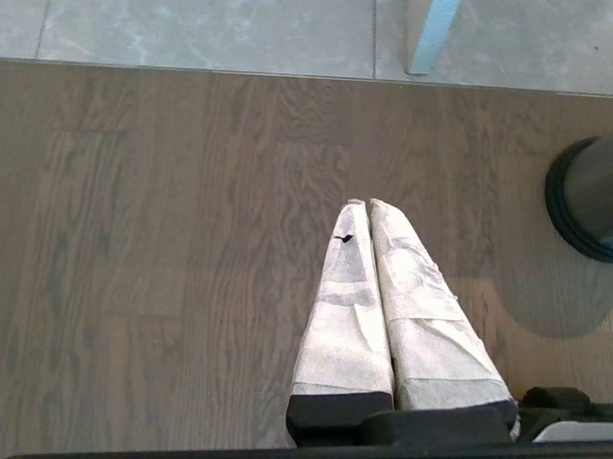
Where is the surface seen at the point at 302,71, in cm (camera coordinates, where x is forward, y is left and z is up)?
(77.7, 0.5, 29.7)

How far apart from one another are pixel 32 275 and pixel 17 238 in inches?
2.78

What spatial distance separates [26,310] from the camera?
0.68m

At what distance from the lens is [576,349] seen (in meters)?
0.65

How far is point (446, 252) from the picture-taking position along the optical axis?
2.263ft

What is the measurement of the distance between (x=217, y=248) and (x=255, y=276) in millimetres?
80

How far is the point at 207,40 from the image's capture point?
0.80m

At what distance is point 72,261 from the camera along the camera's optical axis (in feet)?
2.28

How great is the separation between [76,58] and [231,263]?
487 millimetres

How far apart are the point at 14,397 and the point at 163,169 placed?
1.364ft

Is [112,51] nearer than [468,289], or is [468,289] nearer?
[468,289]

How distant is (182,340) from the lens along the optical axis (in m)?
0.66

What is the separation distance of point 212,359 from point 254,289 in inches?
4.92

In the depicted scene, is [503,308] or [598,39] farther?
[598,39]

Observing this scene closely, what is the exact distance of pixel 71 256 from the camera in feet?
2.28

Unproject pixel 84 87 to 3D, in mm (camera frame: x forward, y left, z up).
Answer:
(772, 399, 258)

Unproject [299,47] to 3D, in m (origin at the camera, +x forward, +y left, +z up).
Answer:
(0.791, 0.013, 0.347)

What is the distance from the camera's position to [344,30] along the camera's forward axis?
800mm

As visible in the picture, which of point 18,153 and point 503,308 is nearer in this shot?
point 503,308

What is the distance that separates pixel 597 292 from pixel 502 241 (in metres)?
0.18

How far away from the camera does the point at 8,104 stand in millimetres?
764
